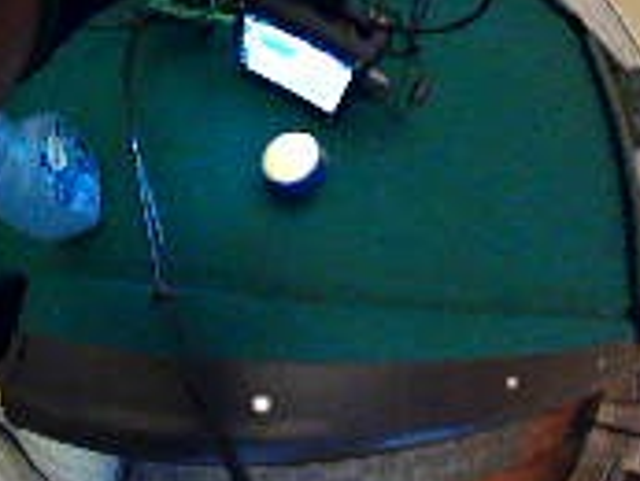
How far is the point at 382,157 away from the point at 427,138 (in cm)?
6.7

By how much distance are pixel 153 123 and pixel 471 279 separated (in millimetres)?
382

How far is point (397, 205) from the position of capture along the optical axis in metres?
0.306

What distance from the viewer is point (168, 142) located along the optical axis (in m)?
0.269

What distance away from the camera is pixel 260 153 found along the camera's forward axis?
0.287 metres

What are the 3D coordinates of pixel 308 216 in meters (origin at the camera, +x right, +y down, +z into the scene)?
(-0.011, -0.022, 0.285)

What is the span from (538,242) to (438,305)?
195 mm

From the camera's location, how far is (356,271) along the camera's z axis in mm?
287

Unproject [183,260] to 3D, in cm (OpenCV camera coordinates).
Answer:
(-12.3, 1.7, 25.6)

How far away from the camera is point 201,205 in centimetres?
26.6

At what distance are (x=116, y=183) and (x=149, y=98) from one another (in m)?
0.097

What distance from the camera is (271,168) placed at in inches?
9.55

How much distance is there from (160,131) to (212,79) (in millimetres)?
79

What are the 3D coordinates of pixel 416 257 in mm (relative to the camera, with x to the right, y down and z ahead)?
(99, 17, 302)

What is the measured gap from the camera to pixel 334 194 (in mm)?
296

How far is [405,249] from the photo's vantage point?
0.988ft

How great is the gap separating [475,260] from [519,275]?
0.265 ft

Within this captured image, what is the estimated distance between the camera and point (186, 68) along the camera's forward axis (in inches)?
11.30
